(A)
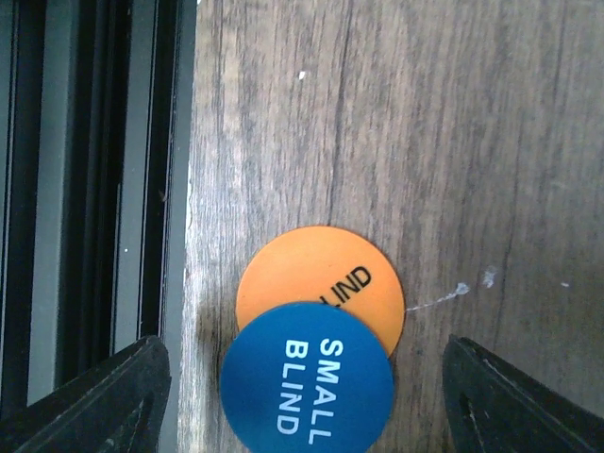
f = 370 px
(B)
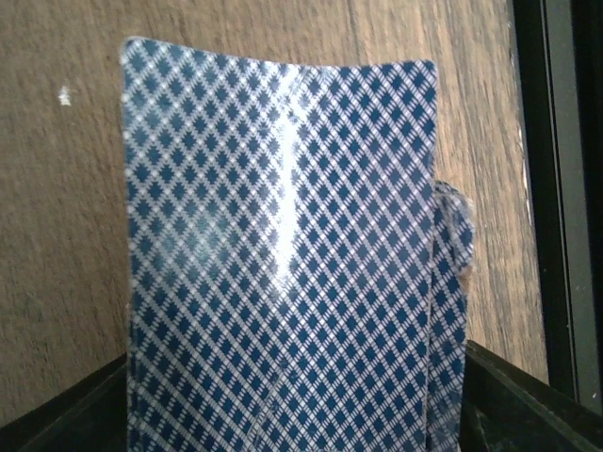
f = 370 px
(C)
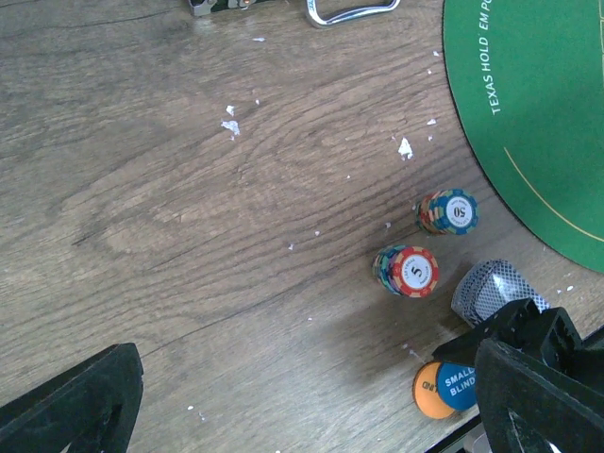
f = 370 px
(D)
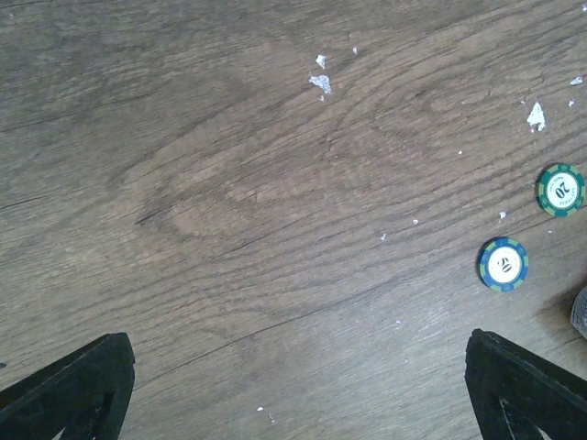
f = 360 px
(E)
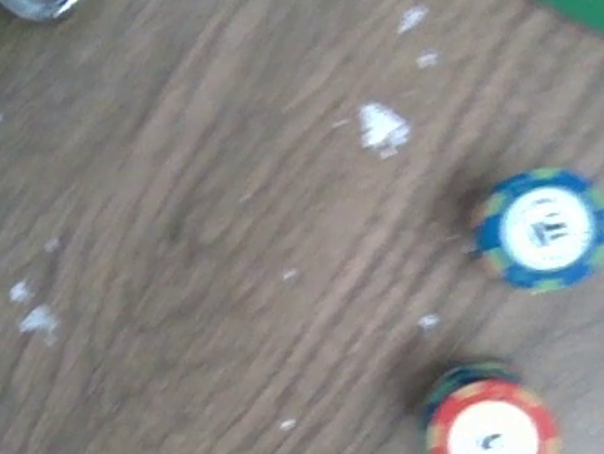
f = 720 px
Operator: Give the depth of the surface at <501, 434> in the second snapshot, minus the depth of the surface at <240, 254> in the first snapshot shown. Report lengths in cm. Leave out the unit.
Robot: -5.0
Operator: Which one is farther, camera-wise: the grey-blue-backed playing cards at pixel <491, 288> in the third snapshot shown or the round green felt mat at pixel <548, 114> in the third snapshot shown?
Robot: round green felt mat
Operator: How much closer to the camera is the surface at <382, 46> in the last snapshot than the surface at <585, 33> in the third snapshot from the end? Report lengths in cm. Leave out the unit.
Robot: 14.6
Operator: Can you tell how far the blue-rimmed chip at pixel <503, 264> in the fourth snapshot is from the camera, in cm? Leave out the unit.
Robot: 26.3
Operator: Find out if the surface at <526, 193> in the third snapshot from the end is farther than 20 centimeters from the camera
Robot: Yes
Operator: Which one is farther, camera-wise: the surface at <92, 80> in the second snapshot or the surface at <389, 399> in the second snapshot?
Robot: surface at <92, 80> in the second snapshot
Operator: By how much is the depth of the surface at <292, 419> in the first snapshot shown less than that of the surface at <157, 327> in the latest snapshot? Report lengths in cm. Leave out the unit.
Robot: 18.9
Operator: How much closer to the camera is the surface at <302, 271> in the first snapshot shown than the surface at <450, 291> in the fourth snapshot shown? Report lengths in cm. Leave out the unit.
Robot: 15.4
